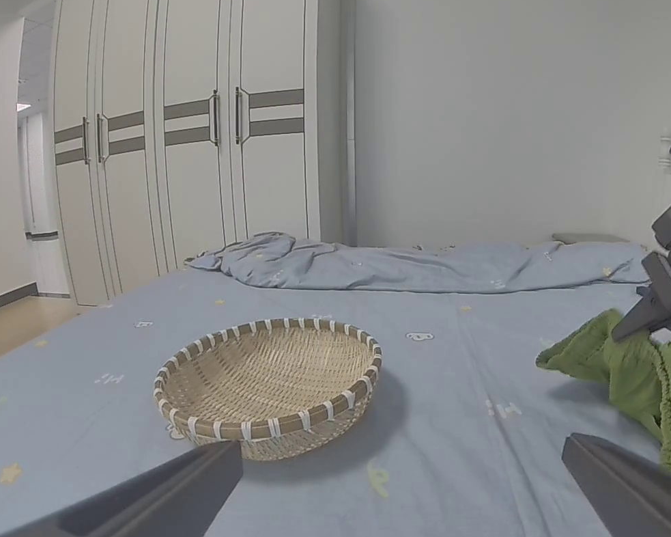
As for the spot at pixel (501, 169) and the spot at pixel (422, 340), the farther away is the spot at pixel (501, 169).
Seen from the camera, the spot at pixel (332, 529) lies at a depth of 26.7 cm.
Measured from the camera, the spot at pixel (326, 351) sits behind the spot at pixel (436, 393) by 8.4 cm.
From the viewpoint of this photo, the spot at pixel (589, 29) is 142.1 cm away.
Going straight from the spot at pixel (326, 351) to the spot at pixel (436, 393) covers 17.8 cm.
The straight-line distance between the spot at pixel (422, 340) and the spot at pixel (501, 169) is 149.8 cm.
